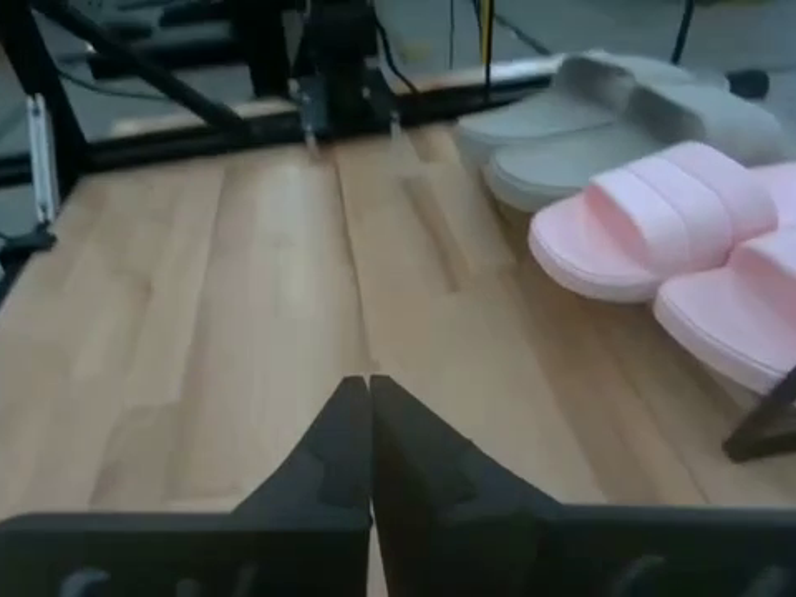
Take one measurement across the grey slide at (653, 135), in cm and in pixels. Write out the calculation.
Actual size ≈ 20.9 cm
Edge pixels: (485, 170), (771, 111)
Apparent size = √((771 - 485)² + (170 - 111)²) = 292 px
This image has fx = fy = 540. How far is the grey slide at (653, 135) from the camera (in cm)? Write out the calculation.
Depth = focal length × actual size / apparent size = 540 × 20.9 / 292 = 38.7 cm
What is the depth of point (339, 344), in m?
0.396
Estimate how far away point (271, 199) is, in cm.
58.7
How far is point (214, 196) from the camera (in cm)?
61.1
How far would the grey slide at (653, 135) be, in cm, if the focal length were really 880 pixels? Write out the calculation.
Depth = focal length × actual size / apparent size = 880 × 20.9 / 292 = 63.0 cm
